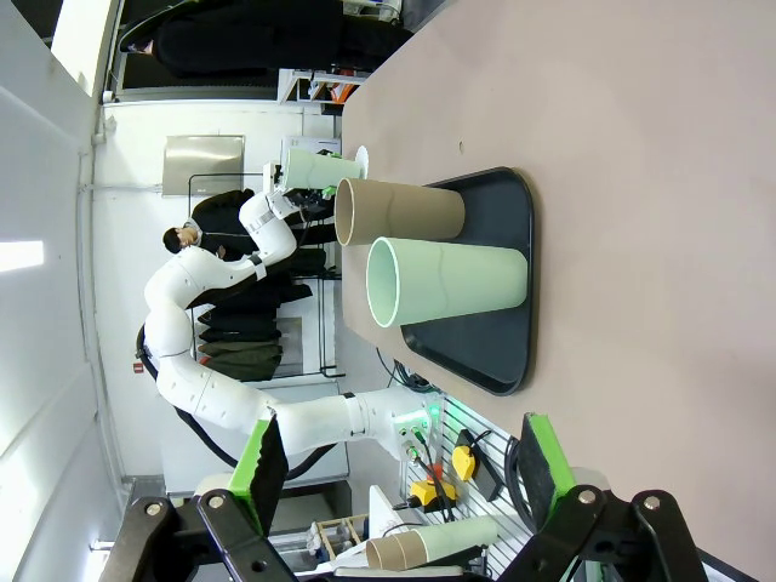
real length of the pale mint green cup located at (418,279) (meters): 0.169
